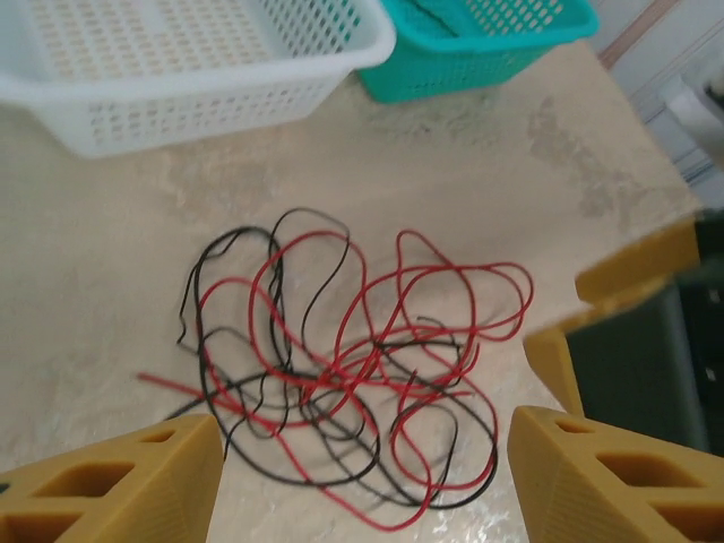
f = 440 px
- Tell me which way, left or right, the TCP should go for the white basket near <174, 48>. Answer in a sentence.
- In the photo, the white basket near <174, 48> is found to the left of the gripper.
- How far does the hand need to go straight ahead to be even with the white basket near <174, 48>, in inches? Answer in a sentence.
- The fingertips would draw even with the white basket near <174, 48> after a forward move of 14 inches.
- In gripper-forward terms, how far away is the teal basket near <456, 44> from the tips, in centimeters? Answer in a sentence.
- In the gripper's forward direction, the gap from the tips to the teal basket near <456, 44> measures 32 centimeters.
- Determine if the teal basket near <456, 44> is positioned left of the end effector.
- no
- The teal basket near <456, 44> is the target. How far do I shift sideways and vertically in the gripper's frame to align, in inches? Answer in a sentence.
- The alignment correction needed for the teal basket near <456, 44> in the gripper frame is 3 inches to the right and 3 inches up.
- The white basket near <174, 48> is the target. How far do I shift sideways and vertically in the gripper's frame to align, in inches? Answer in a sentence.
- The in-plane displacement from the gripper axis to the white basket near <174, 48> amounts to 6 inches to the left and 3 inches up.
